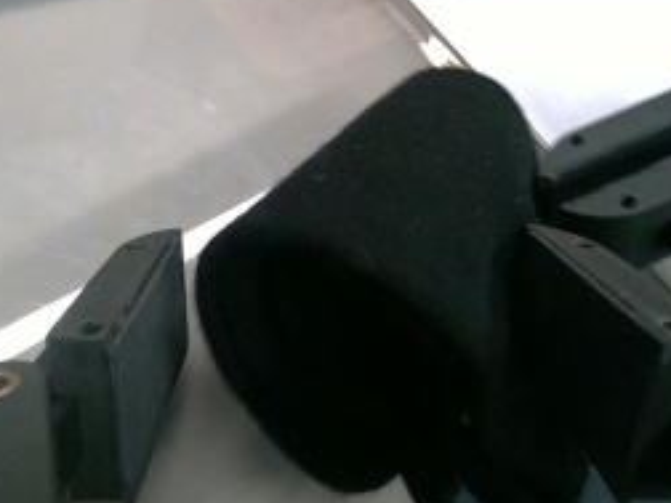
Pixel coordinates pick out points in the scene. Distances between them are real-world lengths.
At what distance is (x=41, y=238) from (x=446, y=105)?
0.262 ft

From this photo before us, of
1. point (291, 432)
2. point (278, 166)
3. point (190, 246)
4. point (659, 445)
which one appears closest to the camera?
point (659, 445)

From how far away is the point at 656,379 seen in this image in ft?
0.220

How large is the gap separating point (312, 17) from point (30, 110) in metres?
0.094

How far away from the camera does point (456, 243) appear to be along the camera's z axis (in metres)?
0.084

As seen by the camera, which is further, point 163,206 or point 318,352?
point 163,206

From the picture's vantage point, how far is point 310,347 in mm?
91

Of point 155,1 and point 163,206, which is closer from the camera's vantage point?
point 163,206

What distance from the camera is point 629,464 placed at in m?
0.071

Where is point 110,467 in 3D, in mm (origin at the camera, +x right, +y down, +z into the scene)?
(-26, 25, 66)

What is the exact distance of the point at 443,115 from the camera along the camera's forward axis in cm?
9.9

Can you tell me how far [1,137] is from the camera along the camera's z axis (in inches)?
4.47

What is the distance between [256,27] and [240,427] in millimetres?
113

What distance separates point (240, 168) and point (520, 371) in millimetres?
81

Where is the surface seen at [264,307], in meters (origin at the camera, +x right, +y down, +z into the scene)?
(-0.011, 0.009, 0.088)

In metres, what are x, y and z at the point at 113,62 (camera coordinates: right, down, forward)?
(-0.054, -0.046, 0.136)

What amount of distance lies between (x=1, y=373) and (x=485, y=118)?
0.275 ft

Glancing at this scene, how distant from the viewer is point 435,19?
0.700 feet

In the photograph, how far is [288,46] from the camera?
16.8cm

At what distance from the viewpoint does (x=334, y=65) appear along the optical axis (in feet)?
0.569

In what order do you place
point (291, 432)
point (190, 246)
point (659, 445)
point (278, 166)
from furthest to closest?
point (278, 166)
point (190, 246)
point (291, 432)
point (659, 445)

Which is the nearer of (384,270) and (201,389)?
(384,270)
